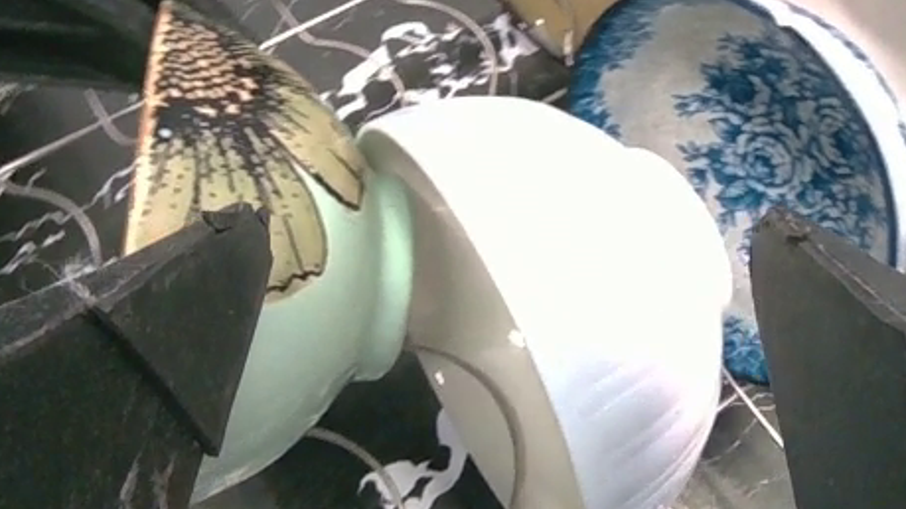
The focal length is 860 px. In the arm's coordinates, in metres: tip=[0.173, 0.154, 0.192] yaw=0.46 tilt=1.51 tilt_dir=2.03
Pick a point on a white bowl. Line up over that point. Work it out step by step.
White bowl: pixel (569, 298)
Going straight down, the gripper lands at: (521, 300)
Error right in the image ≈ 0.009 m
Error up in the image ≈ 0.001 m
Image right, in the arm's axes = (cos(yaw), sin(yaw)) = (cos(0.46), sin(0.46)) = (0.896, 0.444)
Image up, in the arm's axes = (-sin(yaw), cos(yaw)) = (-0.444, 0.896)
Move = error right · image right + error up · image up = 0.009 · (0.896, 0.444) + 0.001 · (-0.444, 0.896) = (0.008, 0.005) m
Goal = tip + move = (0.173, 0.154) + (0.008, 0.005) = (0.181, 0.159) m
Distance to move = √(0.008² + 0.005²) = 0.009 m
Lined up before moving (within 0.02 m)? 0.009 < 0.02, so yes
